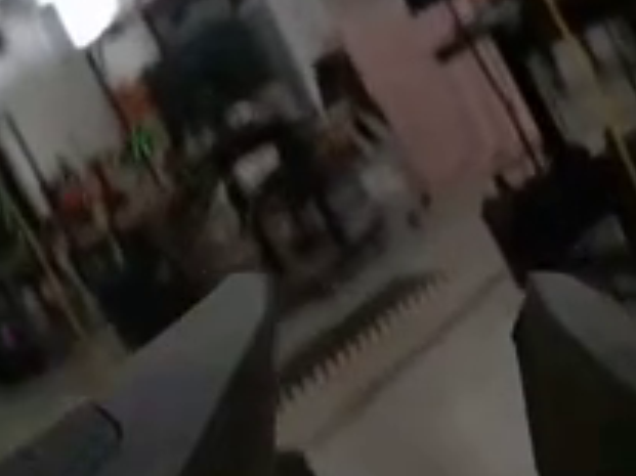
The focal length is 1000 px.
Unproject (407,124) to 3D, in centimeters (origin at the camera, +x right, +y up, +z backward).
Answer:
(47.3, 61.2, -531.5)

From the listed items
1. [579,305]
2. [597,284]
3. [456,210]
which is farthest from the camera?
[456,210]

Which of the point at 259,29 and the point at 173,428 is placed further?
the point at 259,29

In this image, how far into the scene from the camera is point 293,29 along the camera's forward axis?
206.76 inches

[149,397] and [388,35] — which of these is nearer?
[149,397]

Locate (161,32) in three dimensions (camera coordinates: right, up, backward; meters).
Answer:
(-0.822, 1.084, -5.182)

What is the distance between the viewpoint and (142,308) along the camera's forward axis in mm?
5210

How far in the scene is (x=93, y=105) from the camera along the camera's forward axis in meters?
5.196

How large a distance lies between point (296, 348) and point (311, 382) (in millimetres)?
473

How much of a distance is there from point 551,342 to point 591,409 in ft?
0.034

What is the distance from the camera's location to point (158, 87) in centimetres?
518.7

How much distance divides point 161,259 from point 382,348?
1802 mm

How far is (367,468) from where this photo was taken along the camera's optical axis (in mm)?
2923

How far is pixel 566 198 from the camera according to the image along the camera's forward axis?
3.448 m

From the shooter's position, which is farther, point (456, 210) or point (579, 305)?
point (456, 210)

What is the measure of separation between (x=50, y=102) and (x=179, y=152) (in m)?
0.721

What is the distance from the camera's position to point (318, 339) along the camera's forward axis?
14.122ft

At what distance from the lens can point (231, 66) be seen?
17.112ft

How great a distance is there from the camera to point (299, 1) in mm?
5254

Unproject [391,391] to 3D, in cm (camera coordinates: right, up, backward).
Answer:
(24.2, -49.8, -336.7)

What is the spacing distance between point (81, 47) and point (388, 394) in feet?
9.171

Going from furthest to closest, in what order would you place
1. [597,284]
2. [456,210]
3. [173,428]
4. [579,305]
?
[456,210] > [597,284] > [579,305] > [173,428]

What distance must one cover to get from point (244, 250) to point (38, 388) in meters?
1.244
